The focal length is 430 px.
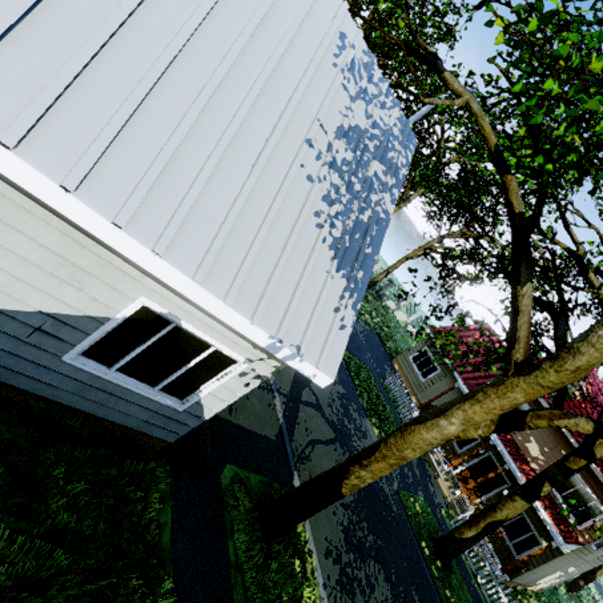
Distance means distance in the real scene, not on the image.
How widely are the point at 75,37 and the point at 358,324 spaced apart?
82.0 ft

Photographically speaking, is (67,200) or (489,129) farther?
(489,129)

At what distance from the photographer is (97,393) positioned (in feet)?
19.6

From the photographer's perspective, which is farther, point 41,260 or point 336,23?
point 336,23

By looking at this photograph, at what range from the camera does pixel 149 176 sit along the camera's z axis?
12.8 feet

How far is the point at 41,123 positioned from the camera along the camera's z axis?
3.27 m

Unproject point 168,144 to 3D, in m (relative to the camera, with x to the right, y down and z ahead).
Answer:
(-1.29, -1.53, 4.02)

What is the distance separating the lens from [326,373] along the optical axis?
6201 millimetres

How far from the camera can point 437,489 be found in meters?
20.3

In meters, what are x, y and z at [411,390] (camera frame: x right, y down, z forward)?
(7.06, 5.55, 27.67)

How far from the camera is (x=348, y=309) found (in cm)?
649

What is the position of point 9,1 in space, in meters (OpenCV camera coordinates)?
(-2.15, -2.22, 2.98)

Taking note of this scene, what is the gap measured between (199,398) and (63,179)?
4.03 meters

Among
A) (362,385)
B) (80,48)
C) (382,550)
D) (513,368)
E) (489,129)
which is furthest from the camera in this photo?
(362,385)

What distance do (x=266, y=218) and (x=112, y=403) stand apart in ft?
11.4

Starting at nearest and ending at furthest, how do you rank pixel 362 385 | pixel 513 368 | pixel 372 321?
pixel 513 368, pixel 362 385, pixel 372 321

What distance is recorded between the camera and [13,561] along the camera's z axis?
15.7 ft

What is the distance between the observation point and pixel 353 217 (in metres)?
6.36

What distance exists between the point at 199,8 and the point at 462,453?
2415 centimetres

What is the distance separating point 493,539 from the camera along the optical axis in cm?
1934

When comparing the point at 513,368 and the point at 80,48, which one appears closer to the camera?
the point at 80,48

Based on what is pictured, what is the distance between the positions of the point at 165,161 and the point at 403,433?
576 centimetres

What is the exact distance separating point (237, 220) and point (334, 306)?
2.14m
